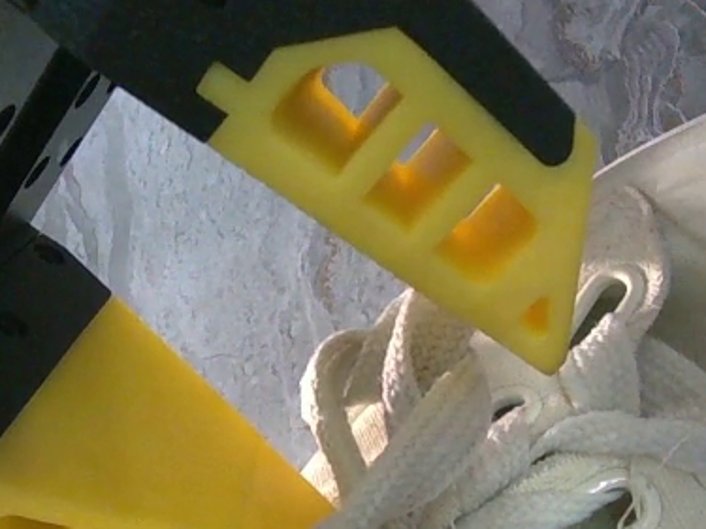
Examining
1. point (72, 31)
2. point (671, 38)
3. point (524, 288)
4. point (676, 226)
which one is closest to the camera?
point (72, 31)

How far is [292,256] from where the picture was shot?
24.2cm

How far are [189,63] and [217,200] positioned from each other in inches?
7.86

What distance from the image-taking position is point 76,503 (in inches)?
3.74

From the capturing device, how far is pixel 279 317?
23.8 centimetres

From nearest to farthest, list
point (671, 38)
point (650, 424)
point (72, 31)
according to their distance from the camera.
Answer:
point (72, 31), point (650, 424), point (671, 38)

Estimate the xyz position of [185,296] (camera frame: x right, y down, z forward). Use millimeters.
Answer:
(-60, 12, 261)

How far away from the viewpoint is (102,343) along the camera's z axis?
124 millimetres

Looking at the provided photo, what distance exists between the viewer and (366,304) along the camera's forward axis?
22.4cm

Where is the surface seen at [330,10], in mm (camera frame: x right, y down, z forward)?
(-2, -23, 69)

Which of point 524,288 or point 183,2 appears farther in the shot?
point 524,288

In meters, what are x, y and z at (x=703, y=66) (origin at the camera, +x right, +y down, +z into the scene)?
(0.088, -0.049, 0.194)

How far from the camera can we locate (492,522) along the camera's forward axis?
0.12 m

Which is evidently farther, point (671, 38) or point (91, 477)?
point (671, 38)

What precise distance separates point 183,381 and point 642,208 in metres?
0.09

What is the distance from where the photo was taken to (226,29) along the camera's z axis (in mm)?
68

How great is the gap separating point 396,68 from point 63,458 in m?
0.07

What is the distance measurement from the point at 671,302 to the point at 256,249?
0.479 ft

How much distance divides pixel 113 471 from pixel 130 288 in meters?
0.18

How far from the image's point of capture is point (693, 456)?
115 mm

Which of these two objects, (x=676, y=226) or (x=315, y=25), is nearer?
(x=315, y=25)

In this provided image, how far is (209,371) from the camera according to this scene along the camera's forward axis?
0.812 ft

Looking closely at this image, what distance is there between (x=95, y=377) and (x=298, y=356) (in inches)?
4.64
